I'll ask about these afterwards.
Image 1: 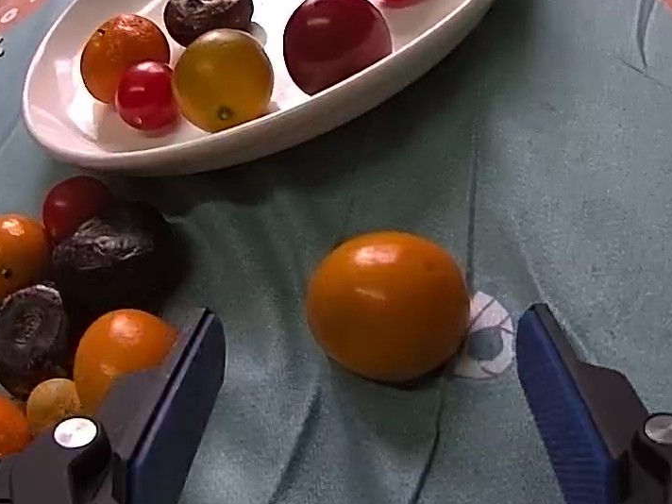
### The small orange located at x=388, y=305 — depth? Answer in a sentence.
The depth is 12.5 cm.

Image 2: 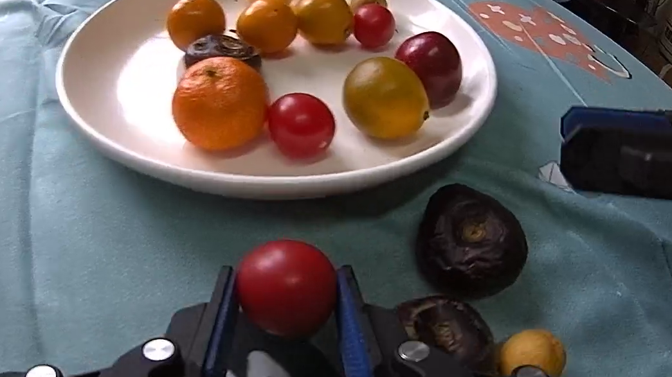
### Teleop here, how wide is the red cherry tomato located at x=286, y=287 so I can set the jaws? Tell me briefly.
Somewhere near 2.9 cm.

